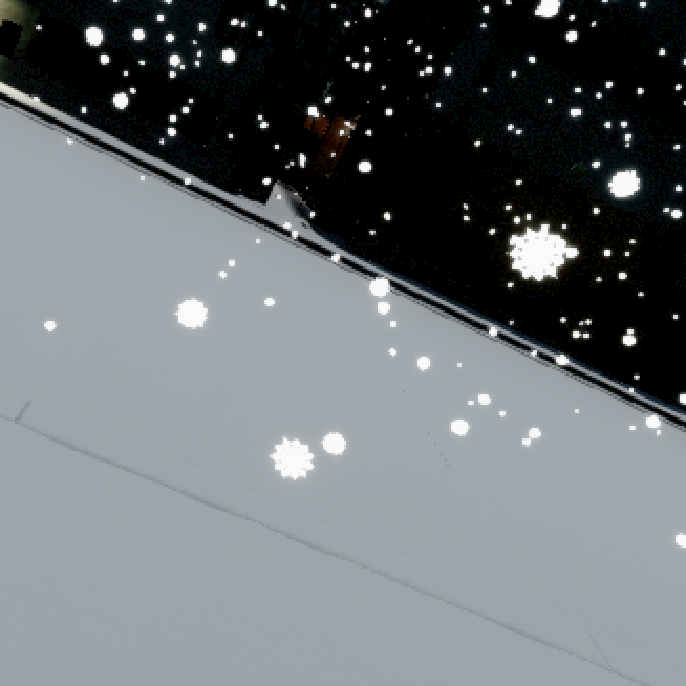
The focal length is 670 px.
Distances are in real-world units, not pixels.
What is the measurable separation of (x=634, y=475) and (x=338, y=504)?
351 inches

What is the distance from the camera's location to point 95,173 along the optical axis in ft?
46.7

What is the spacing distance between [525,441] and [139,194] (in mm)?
9699

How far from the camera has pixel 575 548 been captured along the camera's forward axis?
25.5ft

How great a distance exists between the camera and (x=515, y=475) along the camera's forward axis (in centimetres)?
913

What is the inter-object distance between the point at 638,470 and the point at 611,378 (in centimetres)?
1171

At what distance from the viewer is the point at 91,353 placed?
5.85 metres

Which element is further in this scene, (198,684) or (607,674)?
(607,674)

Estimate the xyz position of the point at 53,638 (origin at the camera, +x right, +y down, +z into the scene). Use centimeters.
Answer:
(-118, 120, 264)

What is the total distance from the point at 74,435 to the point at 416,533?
321 centimetres

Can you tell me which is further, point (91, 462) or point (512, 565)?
point (512, 565)

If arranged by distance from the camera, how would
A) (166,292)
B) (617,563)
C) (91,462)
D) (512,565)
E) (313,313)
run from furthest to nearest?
(313,313) → (166,292) → (617,563) → (512,565) → (91,462)

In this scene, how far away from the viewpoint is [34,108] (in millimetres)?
17121

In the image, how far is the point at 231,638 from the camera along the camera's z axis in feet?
10.5

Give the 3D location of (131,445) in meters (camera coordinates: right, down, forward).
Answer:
(-1.37, 0.66, 4.18)

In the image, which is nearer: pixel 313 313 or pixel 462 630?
pixel 462 630

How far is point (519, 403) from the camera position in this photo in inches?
541

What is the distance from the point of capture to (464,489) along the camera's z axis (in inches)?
301

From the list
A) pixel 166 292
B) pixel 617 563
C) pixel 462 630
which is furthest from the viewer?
pixel 166 292

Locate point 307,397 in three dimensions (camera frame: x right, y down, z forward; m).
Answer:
(-0.45, 0.61, 7.76)

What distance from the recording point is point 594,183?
23088 millimetres

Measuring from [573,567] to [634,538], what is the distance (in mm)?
2490

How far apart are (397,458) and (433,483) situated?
0.44m
